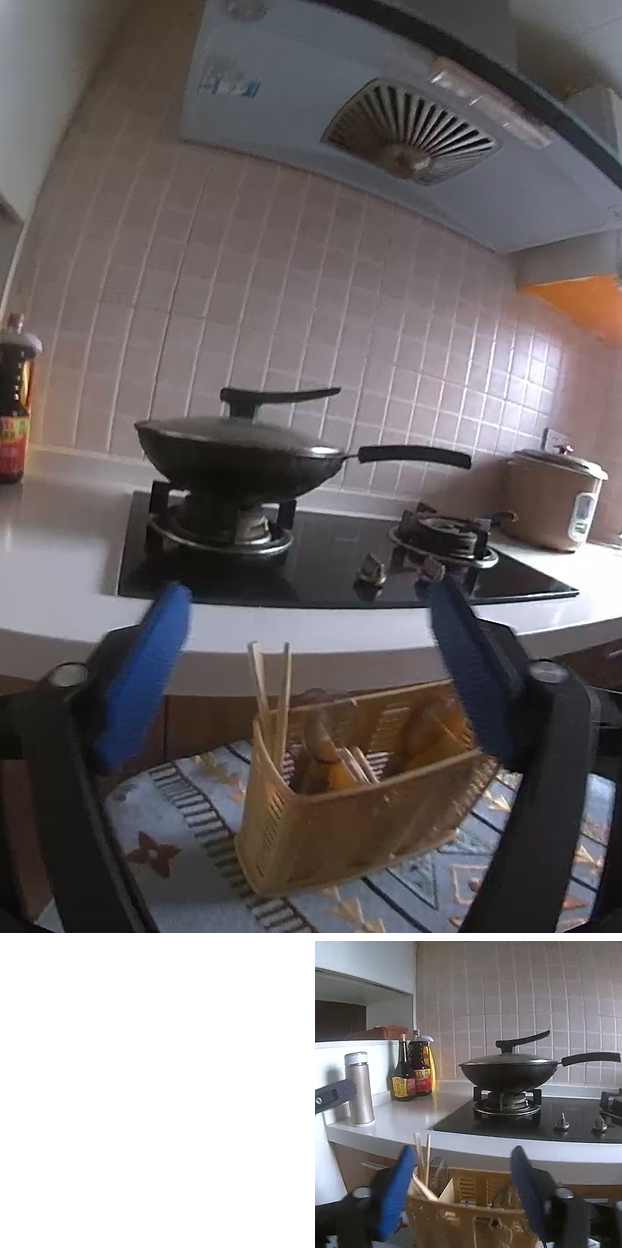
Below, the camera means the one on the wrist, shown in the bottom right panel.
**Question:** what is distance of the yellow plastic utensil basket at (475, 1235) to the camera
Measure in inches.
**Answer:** about 8.6 inches

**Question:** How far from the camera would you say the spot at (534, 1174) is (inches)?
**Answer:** about 3.5 inches

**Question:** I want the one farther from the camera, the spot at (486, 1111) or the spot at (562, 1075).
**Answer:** the spot at (562, 1075)

